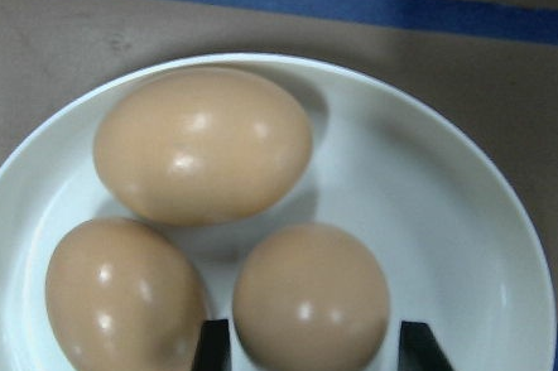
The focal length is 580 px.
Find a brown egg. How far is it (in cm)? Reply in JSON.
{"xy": [205, 147], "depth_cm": 14.6}
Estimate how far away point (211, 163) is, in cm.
14.7
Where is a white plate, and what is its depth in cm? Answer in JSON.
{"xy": [395, 176], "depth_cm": 17.6}
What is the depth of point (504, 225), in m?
0.170
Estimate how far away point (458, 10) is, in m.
0.169
